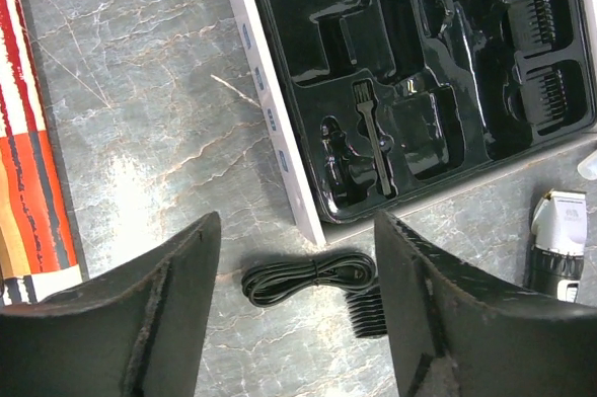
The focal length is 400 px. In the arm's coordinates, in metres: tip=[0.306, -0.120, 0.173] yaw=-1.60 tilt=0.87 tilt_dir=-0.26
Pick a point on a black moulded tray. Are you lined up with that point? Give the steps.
Black moulded tray: at (418, 58)
Where the gripper would land, going straight down: (243, 187)
Gap right in the image ≈ 0.120 m
Gap up in the image ≈ 0.094 m
Image right, in the arm's axes = (cos(yaw), sin(yaw)) = (cos(-1.60), sin(-1.60)) = (-0.029, -1.000)
Image up, in the arm's axes = (-sin(yaw), cos(yaw)) = (1.000, -0.029)
Move = gap right · image right + gap up · image up = 0.120 · (-0.029, -1.000) + 0.094 · (1.000, -0.029) = (0.091, -0.123) m
Target = tip + move = (0.306, -0.120) + (0.091, -0.123) = (0.397, -0.243) m
Distance to move = √(0.091² + (-0.123)²) = 0.153 m
Lined up (within 0.02 m)? 0.153 ≥ 0.02, so no
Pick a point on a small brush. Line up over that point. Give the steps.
Small brush: at (372, 129)
Where the gripper would land, going straight down: (243, 187)
Gap right in the image ≈ 0.083 m
Gap up in the image ≈ 0.042 m
Image right, in the arm's axes = (cos(yaw), sin(yaw)) = (cos(-1.60), sin(-1.60)) = (-0.029, -1.000)
Image up, in the arm's axes = (-sin(yaw), cos(yaw)) = (1.000, -0.029)
Move = gap right · image right + gap up · image up = 0.083 · (-0.029, -1.000) + 0.042 · (1.000, -0.029) = (0.040, -0.084) m
Target = tip + move = (0.306, -0.120) + (0.040, -0.084) = (0.346, -0.204) m
Distance to move = √(0.040² + (-0.084)²) = 0.093 m
Lined up before the move (within 0.02 m)? 0.093 ≥ 0.02, so no
